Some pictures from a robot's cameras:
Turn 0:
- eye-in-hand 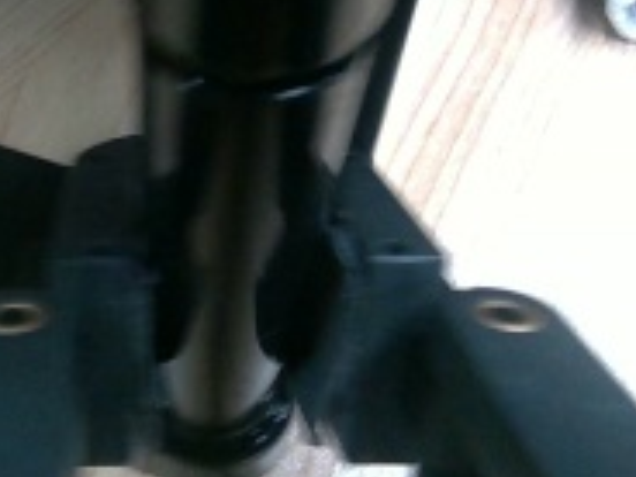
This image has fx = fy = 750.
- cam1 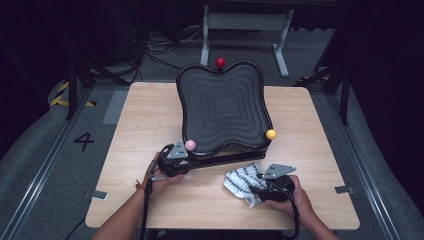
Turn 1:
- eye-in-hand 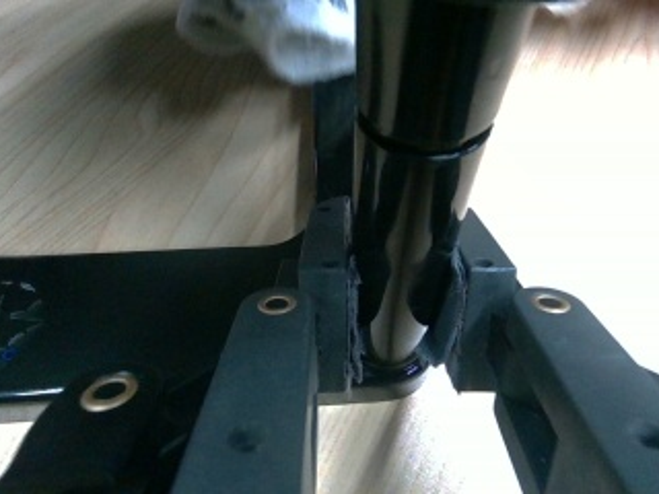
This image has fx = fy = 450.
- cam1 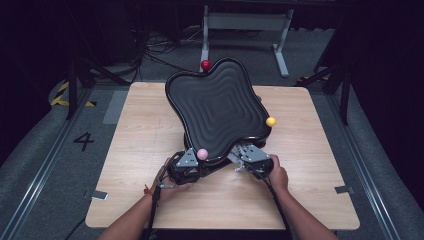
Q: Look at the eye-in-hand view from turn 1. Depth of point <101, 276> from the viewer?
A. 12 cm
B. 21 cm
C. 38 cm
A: A.
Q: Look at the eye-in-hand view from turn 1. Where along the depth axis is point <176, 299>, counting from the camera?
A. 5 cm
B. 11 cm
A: B.
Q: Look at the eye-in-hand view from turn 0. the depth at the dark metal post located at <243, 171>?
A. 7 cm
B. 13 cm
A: A.
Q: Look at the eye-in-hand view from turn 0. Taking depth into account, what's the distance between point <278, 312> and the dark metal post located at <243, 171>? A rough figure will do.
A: 2 cm
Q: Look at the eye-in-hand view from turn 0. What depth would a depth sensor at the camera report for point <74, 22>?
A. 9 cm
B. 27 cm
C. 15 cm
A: C.
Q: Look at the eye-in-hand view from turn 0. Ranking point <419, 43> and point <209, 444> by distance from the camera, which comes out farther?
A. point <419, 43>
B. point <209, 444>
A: A.
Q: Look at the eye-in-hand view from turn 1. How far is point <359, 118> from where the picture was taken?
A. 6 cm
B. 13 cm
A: A.
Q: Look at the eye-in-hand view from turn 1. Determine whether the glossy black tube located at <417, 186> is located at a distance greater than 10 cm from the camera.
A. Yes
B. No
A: B.
